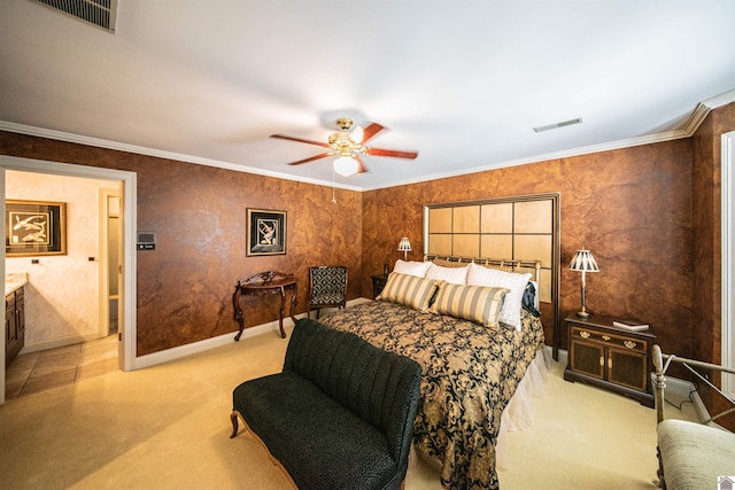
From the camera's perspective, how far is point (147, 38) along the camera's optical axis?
1.35 meters

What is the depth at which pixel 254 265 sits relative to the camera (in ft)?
13.1

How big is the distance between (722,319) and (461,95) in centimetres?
252

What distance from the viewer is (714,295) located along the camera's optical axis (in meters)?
1.99

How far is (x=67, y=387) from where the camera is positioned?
2.64 metres

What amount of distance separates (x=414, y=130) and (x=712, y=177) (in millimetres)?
2304

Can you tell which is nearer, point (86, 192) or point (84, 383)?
point (84, 383)

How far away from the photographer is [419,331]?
88.1 inches

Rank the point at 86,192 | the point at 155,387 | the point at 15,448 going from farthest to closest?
the point at 86,192, the point at 155,387, the point at 15,448

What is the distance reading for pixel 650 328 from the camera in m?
2.62

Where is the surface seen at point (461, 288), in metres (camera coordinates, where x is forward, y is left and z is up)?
(2.66, -0.94, -0.44)

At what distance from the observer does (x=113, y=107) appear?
6.75 ft

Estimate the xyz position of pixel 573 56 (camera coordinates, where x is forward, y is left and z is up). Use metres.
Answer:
(1.47, -1.14, 1.04)

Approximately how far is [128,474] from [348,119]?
2.87 metres

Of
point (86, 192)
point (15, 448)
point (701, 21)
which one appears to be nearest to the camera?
point (701, 21)

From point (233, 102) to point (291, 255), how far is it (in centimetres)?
275

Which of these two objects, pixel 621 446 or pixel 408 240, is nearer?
pixel 621 446

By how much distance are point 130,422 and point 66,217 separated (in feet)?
10.7

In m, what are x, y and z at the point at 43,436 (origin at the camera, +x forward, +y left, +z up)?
(2.00, 2.45, -1.45)

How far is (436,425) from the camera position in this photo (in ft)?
5.07

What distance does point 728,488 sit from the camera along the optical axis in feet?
3.41

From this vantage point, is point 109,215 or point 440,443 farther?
point 109,215

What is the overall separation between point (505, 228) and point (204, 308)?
414cm
